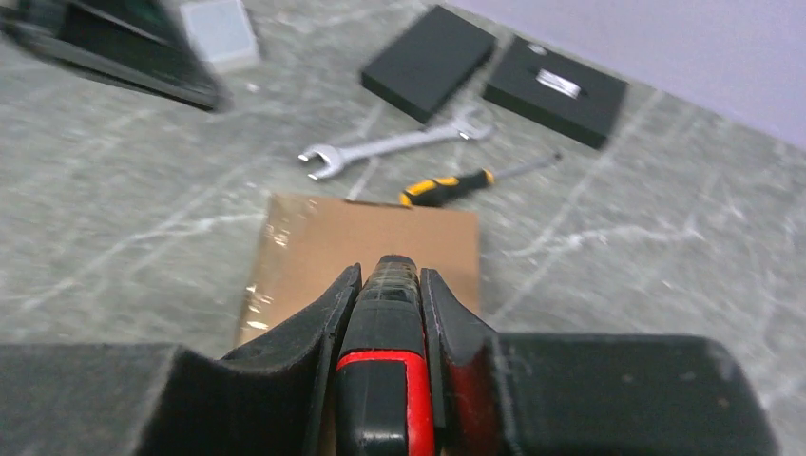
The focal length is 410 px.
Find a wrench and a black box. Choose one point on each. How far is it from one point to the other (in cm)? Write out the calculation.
Wrench: pixel (336, 157), depth ≈ 45.0 cm
Black box: pixel (544, 85), depth ≈ 49.8 cm
Difference across the image ≈ 26.0 cm
Depth difference = 49.8 − 45.0 = 4.8 cm
Straight-line distance = √(difference across the image² + depth difference²) = √(26.0² + 4.8²) = 26.4 cm
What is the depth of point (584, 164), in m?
0.48
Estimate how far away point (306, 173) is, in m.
0.45
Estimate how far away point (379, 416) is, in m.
0.07
